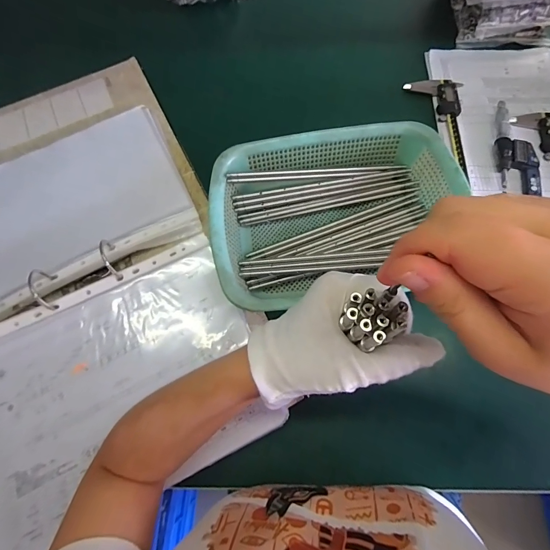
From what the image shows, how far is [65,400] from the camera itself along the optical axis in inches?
14.72

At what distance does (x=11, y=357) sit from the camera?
38.2 centimetres

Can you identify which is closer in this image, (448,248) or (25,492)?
(448,248)

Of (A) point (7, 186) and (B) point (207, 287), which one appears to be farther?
(A) point (7, 186)

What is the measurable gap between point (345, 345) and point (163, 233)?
1.055ft

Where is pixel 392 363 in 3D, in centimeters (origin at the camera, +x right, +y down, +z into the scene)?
(6.7, 4.9, 19.1)

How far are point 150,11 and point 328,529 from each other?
2.709 feet

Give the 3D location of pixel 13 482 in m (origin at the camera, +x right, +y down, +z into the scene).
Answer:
(-0.246, 0.191, 0.347)

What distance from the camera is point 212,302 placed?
1.311 ft

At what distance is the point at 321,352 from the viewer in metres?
0.201

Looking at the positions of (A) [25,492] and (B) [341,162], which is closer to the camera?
(A) [25,492]

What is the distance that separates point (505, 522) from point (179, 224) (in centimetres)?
128.4

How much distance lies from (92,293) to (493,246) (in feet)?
1.358

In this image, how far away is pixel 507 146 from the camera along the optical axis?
0.435 m

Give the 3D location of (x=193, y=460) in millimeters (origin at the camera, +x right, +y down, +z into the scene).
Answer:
(-78, 177, 349)

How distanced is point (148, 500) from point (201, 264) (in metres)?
0.226

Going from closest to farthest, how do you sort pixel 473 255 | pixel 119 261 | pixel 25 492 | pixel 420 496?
1. pixel 473 255
2. pixel 420 496
3. pixel 25 492
4. pixel 119 261

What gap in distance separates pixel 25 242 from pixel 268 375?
0.399m

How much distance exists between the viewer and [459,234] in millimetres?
111

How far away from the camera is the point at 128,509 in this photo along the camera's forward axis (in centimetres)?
28.2

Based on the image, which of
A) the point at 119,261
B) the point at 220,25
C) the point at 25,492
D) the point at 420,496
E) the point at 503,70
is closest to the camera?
the point at 420,496

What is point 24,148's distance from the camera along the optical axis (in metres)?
0.511

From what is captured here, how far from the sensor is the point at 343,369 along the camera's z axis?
0.194 meters
